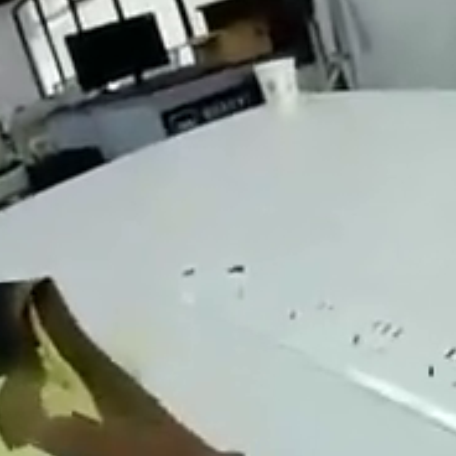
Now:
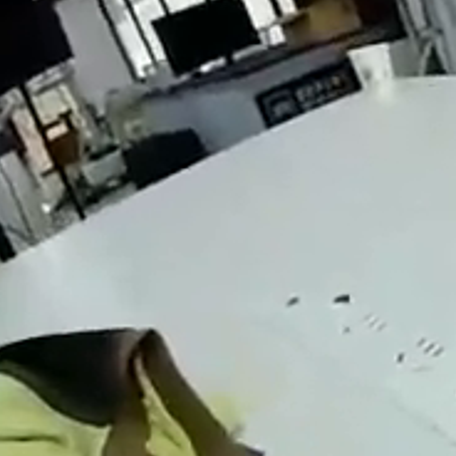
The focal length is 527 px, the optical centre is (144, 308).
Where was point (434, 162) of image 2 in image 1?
[331, 160]
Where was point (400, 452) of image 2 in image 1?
[296, 390]
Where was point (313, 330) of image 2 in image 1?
[208, 296]
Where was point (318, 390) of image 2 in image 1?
[213, 344]
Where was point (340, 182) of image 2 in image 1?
[238, 178]
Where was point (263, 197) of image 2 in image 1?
[163, 193]
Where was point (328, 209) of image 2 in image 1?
[225, 201]
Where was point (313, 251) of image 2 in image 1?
[209, 234]
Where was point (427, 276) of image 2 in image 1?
[319, 250]
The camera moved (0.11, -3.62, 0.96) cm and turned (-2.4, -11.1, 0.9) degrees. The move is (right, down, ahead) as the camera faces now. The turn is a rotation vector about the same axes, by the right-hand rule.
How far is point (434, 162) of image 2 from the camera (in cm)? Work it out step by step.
In image 1: (331, 160)
Lens distortion: too large to triangulate
Estimated depth ≈ 47.0 cm
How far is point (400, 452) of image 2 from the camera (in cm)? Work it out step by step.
In image 1: (296, 390)
Lens distortion: too large to triangulate
Estimated depth ≈ 20.5 cm
